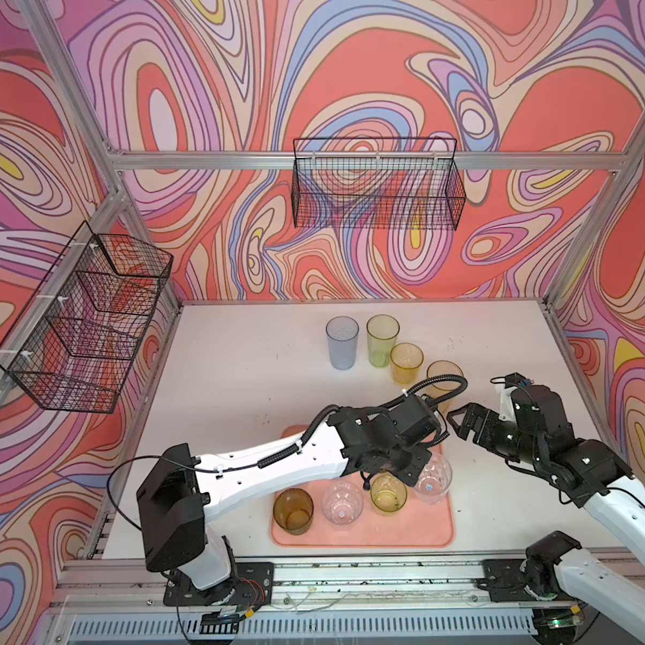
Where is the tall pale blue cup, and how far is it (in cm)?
(342, 331), 104.3 cm
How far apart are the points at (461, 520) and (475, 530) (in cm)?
3.2
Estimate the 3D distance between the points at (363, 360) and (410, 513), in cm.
42.1
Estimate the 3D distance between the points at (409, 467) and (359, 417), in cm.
18.0
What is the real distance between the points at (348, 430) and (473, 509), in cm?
48.0
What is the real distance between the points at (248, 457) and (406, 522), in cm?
50.0
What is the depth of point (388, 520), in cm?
83.0
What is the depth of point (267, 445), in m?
0.485
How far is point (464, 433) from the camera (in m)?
0.692
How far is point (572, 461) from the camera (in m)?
0.526
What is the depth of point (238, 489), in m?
0.438
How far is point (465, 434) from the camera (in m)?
0.693
